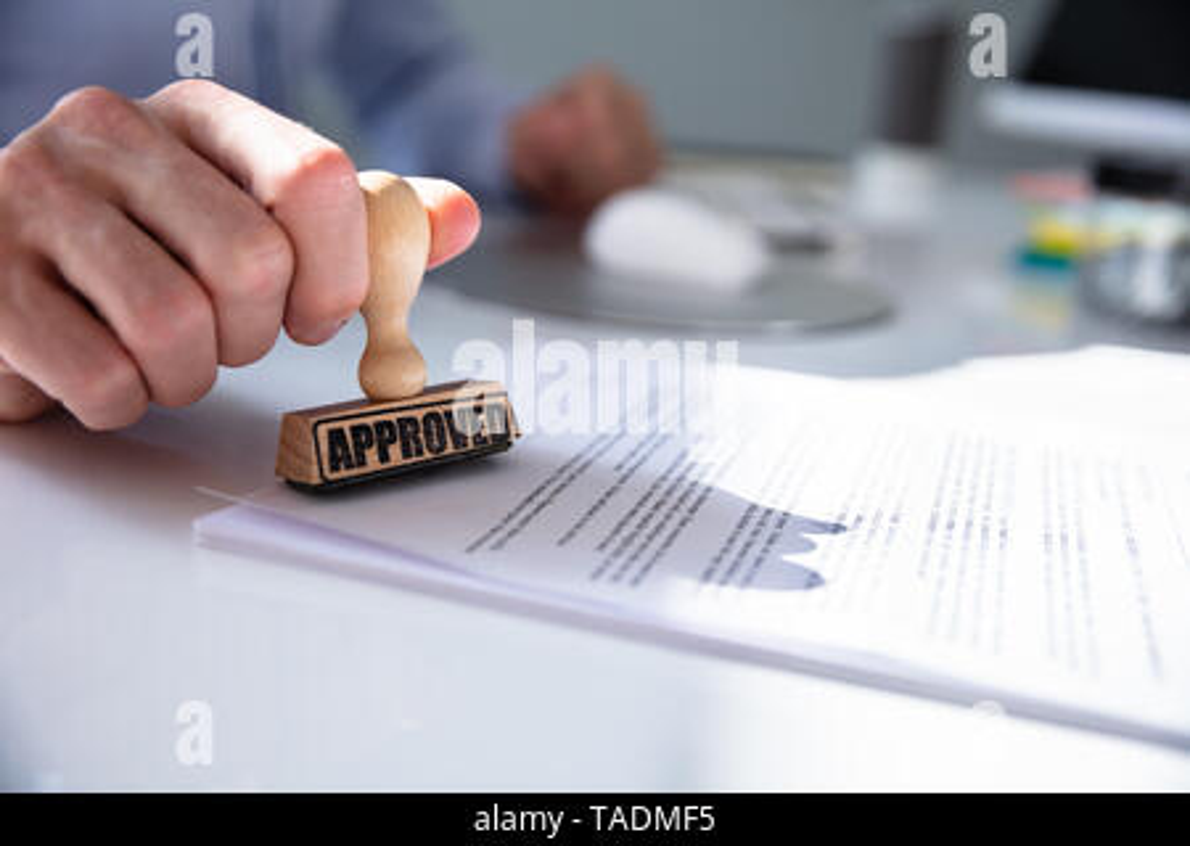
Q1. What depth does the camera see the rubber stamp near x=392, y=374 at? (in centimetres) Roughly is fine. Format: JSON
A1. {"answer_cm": 46}

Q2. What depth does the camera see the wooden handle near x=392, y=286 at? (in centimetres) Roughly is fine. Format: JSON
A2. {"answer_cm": 45}

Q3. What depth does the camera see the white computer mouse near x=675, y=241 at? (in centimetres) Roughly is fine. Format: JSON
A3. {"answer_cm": 77}

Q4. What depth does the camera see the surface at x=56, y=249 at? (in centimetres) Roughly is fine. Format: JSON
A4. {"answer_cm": 43}

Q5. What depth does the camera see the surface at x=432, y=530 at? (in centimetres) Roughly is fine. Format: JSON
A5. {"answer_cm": 42}

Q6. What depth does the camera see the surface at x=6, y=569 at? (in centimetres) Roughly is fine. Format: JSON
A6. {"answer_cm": 40}

